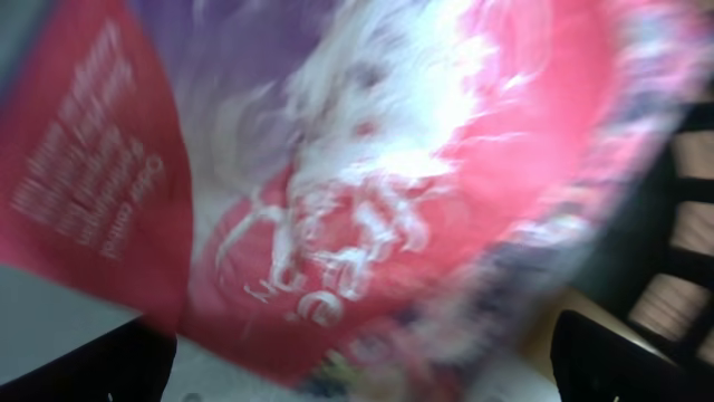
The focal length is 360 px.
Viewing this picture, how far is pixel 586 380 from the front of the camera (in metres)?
0.076

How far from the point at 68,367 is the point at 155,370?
1.02 inches

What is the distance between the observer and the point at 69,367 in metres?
0.065

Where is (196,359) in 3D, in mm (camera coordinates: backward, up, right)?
(-136, -59, -61)

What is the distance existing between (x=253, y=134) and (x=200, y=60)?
0.097ft

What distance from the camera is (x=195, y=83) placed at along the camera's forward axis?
4.54 inches

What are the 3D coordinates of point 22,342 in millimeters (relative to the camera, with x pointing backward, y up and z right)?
(-131, -51, -123)

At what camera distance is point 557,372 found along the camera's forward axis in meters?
0.086

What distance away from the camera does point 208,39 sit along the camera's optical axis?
11.5 centimetres

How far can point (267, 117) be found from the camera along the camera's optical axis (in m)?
0.115

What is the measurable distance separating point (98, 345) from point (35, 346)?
9.1 centimetres

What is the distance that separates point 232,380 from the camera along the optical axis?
139 mm

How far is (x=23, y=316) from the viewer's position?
0.428ft

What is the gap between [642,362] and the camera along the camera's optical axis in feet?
0.218

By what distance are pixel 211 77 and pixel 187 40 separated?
1.4cm

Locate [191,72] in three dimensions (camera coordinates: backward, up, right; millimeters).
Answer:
(-115, 42, -54)
